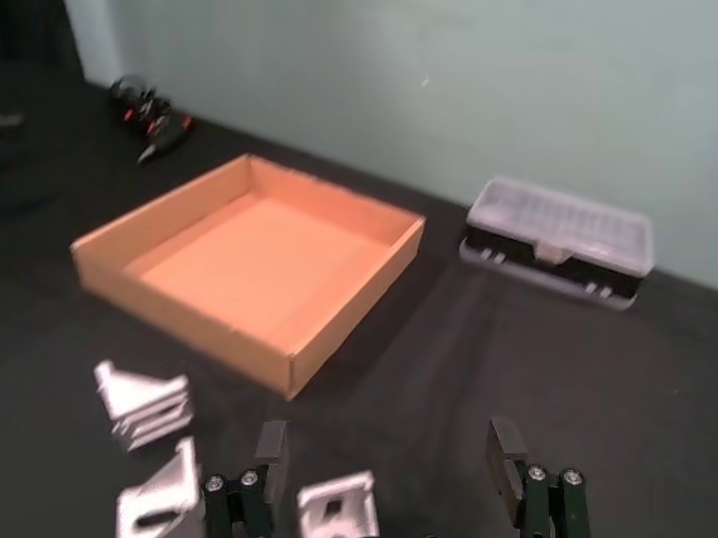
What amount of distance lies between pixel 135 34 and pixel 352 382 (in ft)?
3.351

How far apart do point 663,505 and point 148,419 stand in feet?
0.987

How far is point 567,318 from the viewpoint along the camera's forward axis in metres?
0.419

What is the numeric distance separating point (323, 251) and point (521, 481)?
1.095 feet

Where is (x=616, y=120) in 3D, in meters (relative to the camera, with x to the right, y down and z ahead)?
(0.352, -0.203, 0.678)

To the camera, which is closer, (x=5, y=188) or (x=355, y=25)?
(x=5, y=188)

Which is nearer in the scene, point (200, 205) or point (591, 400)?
point (591, 400)

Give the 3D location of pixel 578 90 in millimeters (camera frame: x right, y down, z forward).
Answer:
(303, -247, 683)

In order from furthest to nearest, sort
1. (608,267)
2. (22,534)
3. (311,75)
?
(311,75), (608,267), (22,534)

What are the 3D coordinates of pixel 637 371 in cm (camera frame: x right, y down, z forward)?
(21.1, 7.8, 37.8)

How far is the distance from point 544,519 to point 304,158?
20.91 inches

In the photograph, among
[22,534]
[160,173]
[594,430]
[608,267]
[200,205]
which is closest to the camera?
[22,534]

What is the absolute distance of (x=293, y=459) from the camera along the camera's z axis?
0.289 meters

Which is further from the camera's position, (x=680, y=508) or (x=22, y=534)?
(x=680, y=508)

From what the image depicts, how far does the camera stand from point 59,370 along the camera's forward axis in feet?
1.044

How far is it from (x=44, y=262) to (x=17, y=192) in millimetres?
129

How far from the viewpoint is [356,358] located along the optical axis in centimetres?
35.9

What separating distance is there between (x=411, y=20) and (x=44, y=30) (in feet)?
2.295

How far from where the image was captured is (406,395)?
0.337 m

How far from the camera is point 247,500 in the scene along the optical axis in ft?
0.420

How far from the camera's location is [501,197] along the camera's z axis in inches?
18.63

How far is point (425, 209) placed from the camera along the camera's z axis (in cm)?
53.9

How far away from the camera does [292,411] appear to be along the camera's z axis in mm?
316
